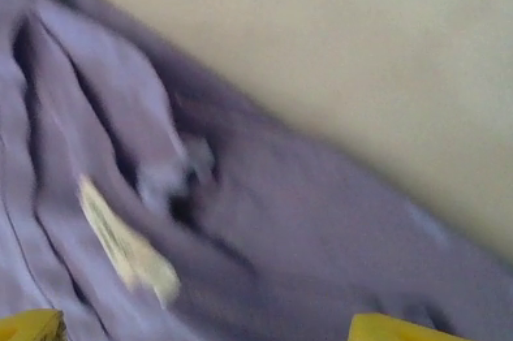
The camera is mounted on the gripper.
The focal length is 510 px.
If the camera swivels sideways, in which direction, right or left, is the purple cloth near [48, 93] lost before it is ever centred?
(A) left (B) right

(B)

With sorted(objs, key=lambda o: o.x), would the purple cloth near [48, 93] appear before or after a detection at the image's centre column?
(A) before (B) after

(A)

